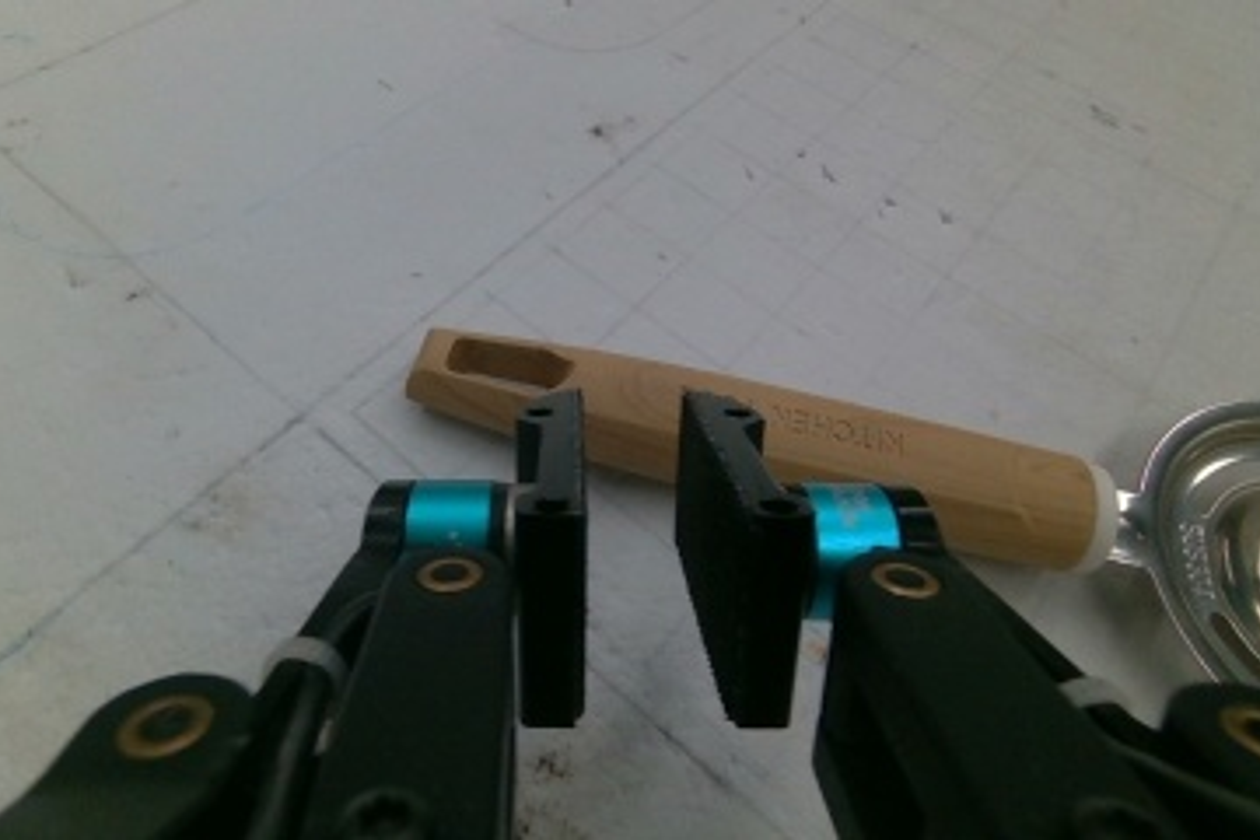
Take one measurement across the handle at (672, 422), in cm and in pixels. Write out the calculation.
Physical size ~ 12.1 cm
Edges: (419, 361), (1113, 528)
Size in the image = sqrt((1113 - 419)**2 + (528 - 361)**2) = 714 px
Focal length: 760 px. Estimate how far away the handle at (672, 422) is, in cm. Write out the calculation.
Distance from the camera = focal length * physical size / size in the image = 760 * 12.1 / 714 = 12.9 cm
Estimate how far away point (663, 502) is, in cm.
13.8
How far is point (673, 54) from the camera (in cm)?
21.3
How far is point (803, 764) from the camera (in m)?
0.118
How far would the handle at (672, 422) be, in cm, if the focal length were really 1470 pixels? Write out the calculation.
Distance from the camera = focal length * physical size / size in the image = 1470 * 12.1 / 714 = 24.9 cm
